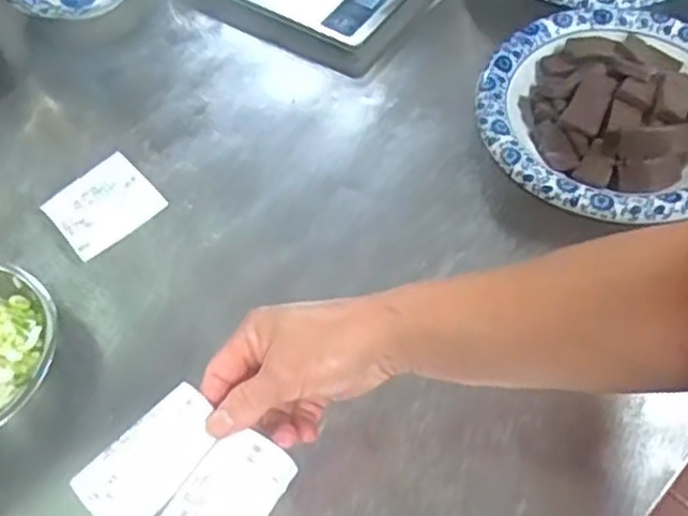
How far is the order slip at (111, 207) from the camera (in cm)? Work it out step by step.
Opposite edges: (63, 237), (144, 175)
Actual span ≈ 8.1 cm
Span in pixels = √((144 − 63)² + (237 − 175)²) = 102 px
Focal length ≈ 750 px
Depth = focal length × actual span ÷ span in pixels = 750 × 8.1 ÷ 102 = 59.6 cm
